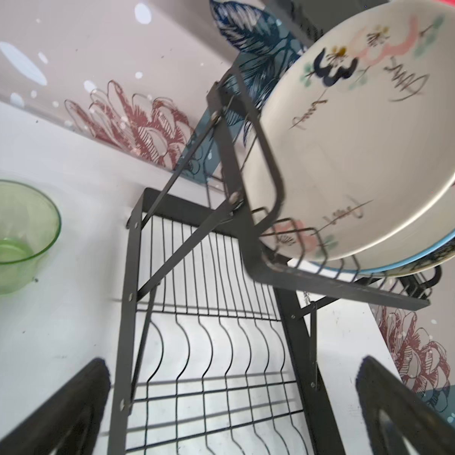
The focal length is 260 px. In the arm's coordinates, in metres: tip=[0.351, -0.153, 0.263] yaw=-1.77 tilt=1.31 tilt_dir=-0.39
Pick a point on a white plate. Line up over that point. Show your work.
White plate: at (373, 141)
Where the gripper would land: (72, 449)
Gap right in the image ≈ 0.083 m
Gap up in the image ≈ 0.143 m
Image right, in the arm's axes = (cos(yaw), sin(yaw)) = (cos(-1.77), sin(-1.77)) = (-0.198, -0.980)
Image up, in the arm's axes = (-sin(yaw), cos(yaw)) = (0.980, -0.198)
Move = gap right · image right + gap up · image up = 0.083 · (-0.198, -0.980) + 0.143 · (0.980, -0.198) = (0.124, -0.110) m
New position = tip + move = (0.351, -0.153) + (0.124, -0.110) = (0.475, -0.263) m
Length of the move = √(0.124² + (-0.110)²) = 0.166 m
Already lined up (within 0.02 m)? 0.166 ≥ 0.02, so no
